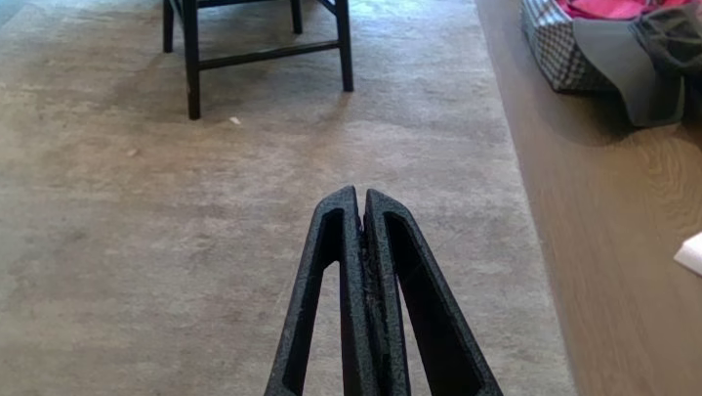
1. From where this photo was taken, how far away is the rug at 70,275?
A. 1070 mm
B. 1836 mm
A. 1070 mm
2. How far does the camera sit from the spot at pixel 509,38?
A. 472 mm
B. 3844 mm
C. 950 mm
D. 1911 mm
D. 1911 mm
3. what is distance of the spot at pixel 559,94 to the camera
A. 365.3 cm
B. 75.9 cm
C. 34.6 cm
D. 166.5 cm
D. 166.5 cm
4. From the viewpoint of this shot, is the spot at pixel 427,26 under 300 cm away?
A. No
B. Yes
B. Yes
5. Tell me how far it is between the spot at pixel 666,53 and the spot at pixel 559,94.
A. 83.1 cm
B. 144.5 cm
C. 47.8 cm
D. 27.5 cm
D. 27.5 cm
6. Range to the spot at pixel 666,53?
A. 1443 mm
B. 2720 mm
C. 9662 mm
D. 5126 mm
A. 1443 mm
